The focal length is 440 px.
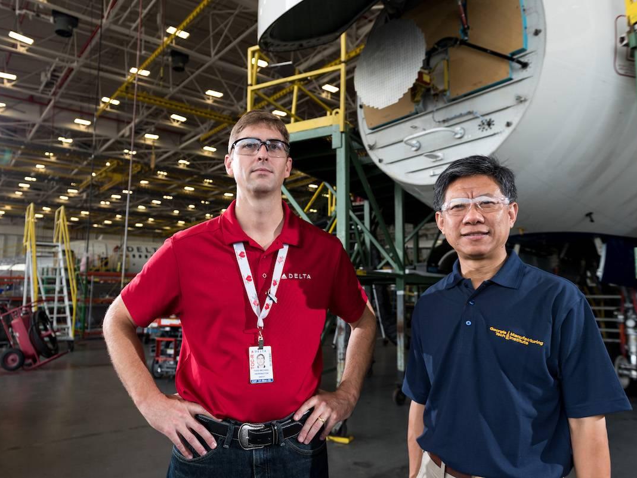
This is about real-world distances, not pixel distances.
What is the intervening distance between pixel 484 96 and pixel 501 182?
2735mm

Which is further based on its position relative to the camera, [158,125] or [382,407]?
[158,125]

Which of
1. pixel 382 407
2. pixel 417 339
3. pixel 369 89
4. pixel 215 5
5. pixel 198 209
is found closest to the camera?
pixel 417 339

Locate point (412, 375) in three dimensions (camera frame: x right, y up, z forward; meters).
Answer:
(0.39, -0.57, 1.86)

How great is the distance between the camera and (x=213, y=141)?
2302cm

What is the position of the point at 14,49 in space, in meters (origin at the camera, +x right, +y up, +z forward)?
(-9.81, 6.10, 13.89)

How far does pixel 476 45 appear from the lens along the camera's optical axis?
4.07m

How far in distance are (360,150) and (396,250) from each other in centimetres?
172

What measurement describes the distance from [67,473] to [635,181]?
18.9 ft

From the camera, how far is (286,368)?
1712 millimetres

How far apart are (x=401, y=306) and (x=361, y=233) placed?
182 centimetres

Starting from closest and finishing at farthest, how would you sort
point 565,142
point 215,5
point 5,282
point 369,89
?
1. point 565,142
2. point 369,89
3. point 215,5
4. point 5,282

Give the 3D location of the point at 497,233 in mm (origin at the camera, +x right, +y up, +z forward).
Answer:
(652, 22, 1626)

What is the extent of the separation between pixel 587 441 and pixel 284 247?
1.25 metres

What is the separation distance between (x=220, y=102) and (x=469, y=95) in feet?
53.9

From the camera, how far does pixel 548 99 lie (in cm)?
369

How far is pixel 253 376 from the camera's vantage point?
167 centimetres

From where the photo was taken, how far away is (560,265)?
6.82 meters

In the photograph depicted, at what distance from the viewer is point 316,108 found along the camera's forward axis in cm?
2060

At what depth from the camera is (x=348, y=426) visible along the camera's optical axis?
507cm

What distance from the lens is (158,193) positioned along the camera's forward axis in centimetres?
3080

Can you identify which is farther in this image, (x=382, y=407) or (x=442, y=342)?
(x=382, y=407)
